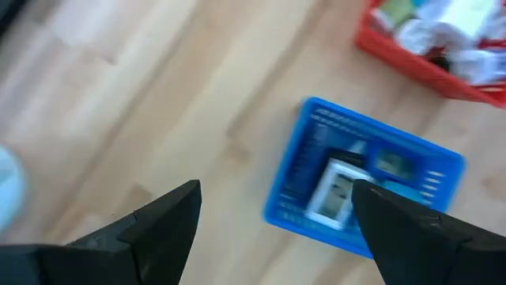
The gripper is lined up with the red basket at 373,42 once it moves 100 millimeters to the right and 65 millimeters up.
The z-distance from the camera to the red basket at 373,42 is 237 millimeters.
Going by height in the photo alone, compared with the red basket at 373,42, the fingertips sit lower.
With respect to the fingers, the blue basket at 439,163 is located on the right.
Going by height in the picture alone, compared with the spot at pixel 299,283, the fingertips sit higher.
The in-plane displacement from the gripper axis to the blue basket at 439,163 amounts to 163 millimeters to the right and 42 millimeters down.
